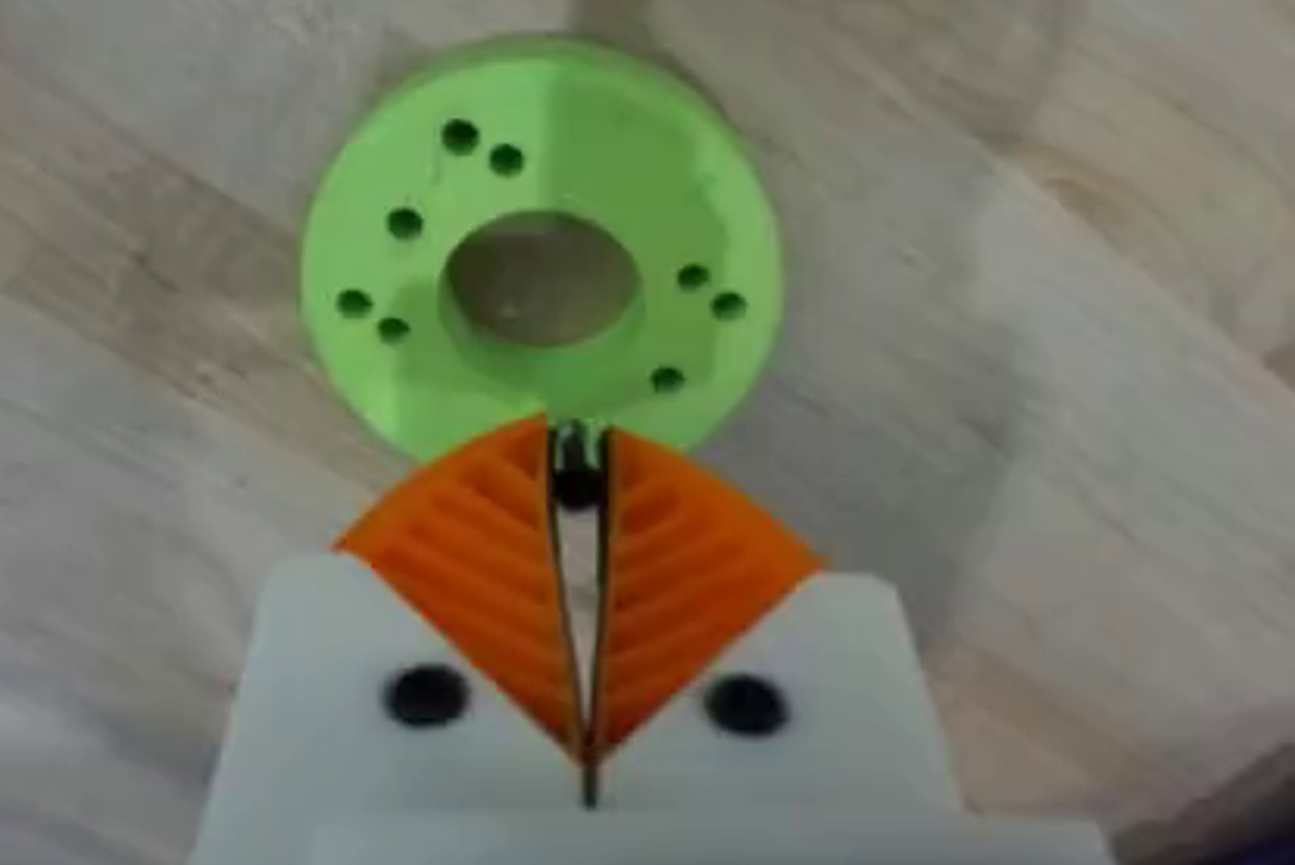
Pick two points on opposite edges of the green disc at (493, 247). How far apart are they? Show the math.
Actual span ≈ 8.4 cm
Edge pixels: (304, 256), (775, 234)
Span in the image = √((775 - 304)² + (256 - 234)²) = 472 px
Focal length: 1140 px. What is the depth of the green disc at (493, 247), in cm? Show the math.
Distance from the camera = focal length × actual span / span in the image = 1140 × 8.4 / 472 = 20.3 cm
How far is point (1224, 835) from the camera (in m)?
0.312
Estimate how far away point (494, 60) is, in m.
0.188
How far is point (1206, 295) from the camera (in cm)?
22.7
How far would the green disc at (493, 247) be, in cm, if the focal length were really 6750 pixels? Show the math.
Distance from the camera = focal length × actual span / span in the image = 6750 × 8.4 / 472 = 120.1 cm
